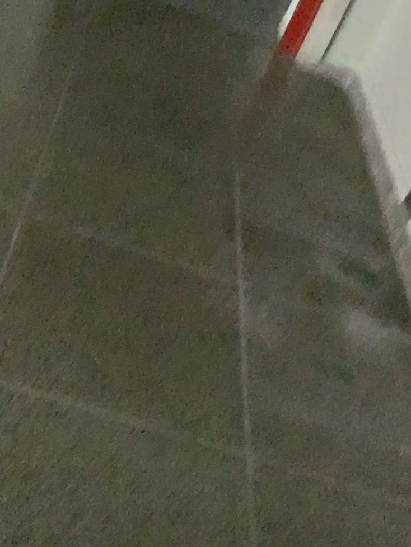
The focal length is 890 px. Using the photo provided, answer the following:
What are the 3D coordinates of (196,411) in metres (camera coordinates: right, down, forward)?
(-0.02, 0.33, 2.13)

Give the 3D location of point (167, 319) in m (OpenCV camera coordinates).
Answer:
(-0.10, 0.12, 2.36)

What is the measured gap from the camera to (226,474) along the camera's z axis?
2.00 m

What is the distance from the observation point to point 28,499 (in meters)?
1.74

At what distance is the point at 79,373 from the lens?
2069 mm

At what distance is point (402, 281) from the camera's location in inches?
117

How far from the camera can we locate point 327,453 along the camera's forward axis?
2190 mm

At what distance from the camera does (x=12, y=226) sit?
7.91 feet

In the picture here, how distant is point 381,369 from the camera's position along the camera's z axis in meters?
2.56

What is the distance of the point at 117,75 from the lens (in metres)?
3.44

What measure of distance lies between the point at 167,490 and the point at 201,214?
1156mm

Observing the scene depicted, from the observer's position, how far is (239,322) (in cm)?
246

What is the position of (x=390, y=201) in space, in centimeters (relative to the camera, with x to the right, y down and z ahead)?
(71, -28, 344)
